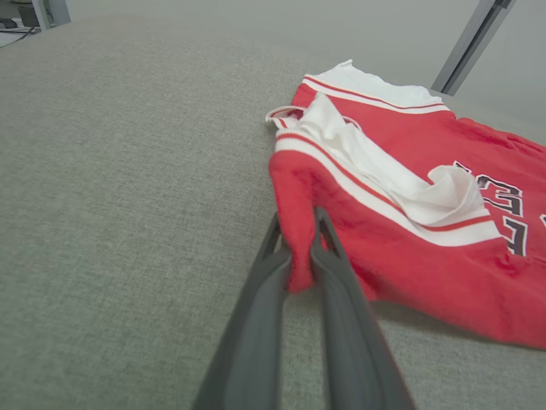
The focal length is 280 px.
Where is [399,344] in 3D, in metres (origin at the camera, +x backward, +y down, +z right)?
(-0.139, 0.073, 0.066)

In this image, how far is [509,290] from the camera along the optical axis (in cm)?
14.0

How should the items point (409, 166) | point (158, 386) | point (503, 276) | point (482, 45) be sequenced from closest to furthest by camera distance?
point (158, 386) → point (503, 276) → point (409, 166) → point (482, 45)

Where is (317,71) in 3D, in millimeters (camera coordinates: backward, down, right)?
(-333, -165, 54)

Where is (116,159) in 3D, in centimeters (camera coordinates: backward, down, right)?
(-19.1, -3.0, -10.1)

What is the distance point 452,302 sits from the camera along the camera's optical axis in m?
0.131

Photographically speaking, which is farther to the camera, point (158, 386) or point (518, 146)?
point (518, 146)

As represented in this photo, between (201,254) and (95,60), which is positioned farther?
(95,60)

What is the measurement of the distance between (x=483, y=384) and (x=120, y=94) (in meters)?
0.317

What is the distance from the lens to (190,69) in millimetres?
287

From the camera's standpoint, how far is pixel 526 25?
19.79 inches

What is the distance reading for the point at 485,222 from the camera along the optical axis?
0.501ft

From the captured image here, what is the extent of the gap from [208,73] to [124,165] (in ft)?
0.483

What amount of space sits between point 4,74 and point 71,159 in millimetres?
145

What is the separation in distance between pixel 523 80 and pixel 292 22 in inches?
22.61

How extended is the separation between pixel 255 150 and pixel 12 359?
0.548 feet

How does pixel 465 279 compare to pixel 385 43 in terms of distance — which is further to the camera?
pixel 385 43

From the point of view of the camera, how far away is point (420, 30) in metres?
0.570

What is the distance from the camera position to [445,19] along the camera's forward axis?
542mm

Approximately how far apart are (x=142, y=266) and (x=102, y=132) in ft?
0.373

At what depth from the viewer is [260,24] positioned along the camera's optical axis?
0.657m

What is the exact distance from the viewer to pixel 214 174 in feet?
0.631

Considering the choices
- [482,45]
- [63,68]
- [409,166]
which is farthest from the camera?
[482,45]
